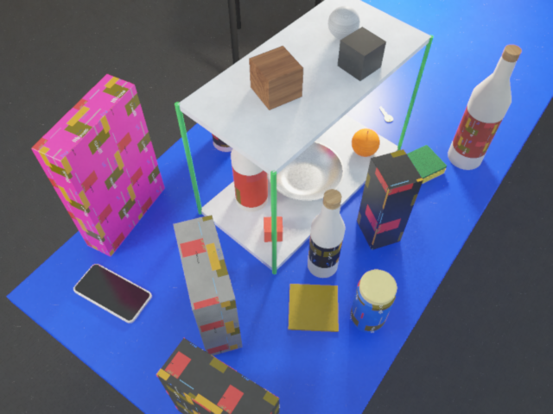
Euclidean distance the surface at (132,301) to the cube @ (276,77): 50.0 centimetres
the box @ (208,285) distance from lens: 79.5 centimetres
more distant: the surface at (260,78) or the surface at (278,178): the surface at (278,178)
